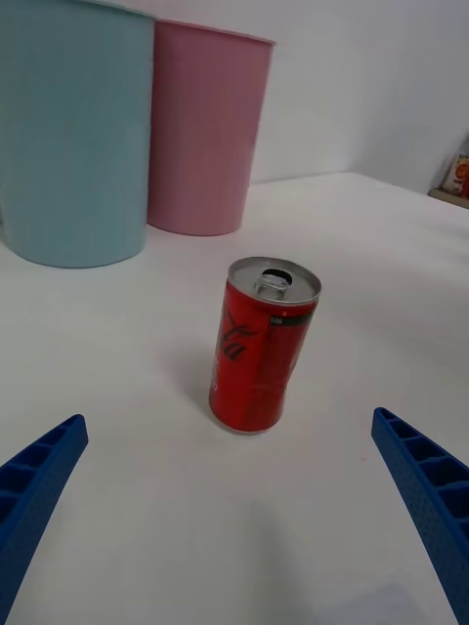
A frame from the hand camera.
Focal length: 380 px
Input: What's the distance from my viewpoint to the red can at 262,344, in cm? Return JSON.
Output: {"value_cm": 20.5}
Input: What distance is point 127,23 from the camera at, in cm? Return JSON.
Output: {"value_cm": 30.0}
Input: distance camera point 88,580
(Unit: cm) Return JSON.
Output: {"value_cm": 16.6}
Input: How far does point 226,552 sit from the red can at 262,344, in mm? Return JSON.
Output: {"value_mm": 103}
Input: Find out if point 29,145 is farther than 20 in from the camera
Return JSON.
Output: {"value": false}
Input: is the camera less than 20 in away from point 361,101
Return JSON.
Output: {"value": false}
